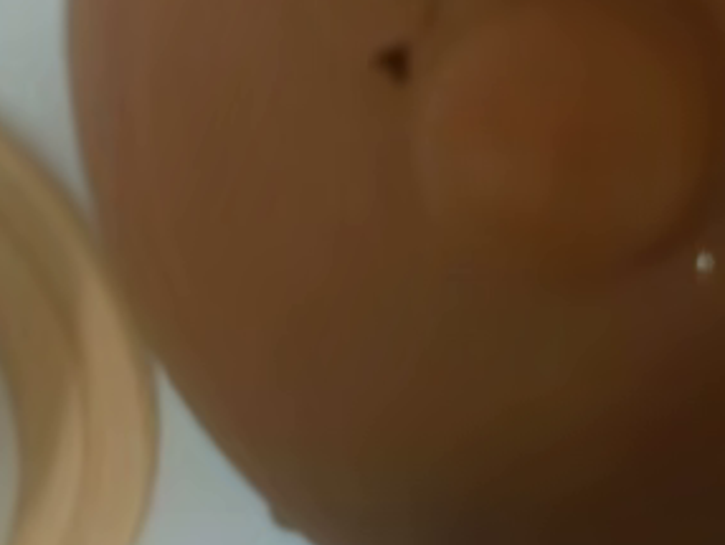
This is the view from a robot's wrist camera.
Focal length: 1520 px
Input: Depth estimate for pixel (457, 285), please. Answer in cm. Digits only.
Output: 10.2
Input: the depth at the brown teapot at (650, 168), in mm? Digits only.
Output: 96
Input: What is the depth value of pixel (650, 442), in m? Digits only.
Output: 0.099
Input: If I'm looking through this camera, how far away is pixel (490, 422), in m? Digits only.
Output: 0.101
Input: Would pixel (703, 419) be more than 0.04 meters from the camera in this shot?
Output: Yes.
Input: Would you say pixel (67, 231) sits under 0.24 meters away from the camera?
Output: Yes.
